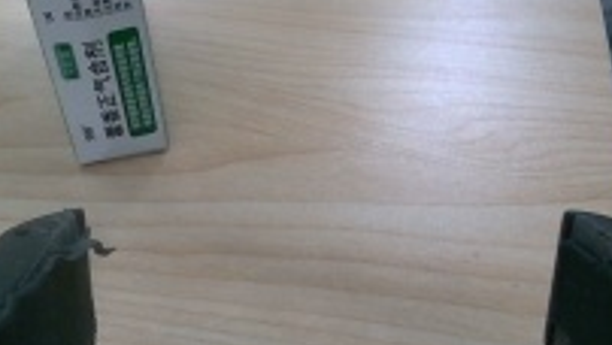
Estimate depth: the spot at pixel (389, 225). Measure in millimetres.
185 millimetres.
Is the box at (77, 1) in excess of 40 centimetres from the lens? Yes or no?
No.
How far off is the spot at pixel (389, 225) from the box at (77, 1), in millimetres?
100 millimetres.
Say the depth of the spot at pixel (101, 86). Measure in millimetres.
179 millimetres.
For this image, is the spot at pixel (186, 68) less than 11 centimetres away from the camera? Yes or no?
No.
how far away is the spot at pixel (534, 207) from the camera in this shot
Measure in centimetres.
19.2 centimetres.
